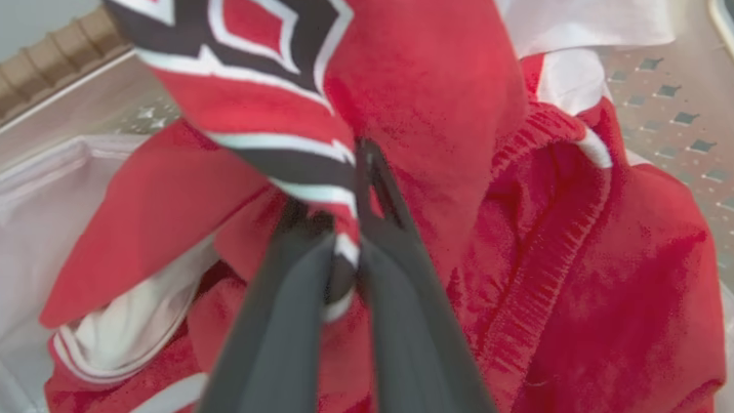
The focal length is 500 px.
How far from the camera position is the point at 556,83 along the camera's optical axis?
17.1 centimetres

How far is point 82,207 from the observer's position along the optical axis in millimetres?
156

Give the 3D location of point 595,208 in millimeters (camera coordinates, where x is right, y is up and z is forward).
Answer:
(73, 0, 166)

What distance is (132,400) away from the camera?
0.471 feet

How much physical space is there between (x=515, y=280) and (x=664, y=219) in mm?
50

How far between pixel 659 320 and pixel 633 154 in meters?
0.081

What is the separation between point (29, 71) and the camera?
11.2cm

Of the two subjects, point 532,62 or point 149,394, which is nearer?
point 149,394

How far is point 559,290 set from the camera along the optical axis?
17.3cm

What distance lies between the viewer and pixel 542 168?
0.173 metres

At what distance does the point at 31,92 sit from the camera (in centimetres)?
11.8

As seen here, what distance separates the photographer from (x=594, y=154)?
0.539ft

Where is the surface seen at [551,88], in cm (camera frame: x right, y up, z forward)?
(6.3, 4.0, 17.0)

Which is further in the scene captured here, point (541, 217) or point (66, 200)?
point (541, 217)

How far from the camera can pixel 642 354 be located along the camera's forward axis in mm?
163

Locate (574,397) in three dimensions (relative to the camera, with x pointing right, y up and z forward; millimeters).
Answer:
(65, -59, 170)

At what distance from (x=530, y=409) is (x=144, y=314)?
0.126 metres

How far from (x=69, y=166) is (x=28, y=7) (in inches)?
6.20

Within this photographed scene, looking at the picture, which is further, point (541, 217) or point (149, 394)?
point (541, 217)

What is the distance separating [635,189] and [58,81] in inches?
6.93

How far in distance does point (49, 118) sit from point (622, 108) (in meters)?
0.209
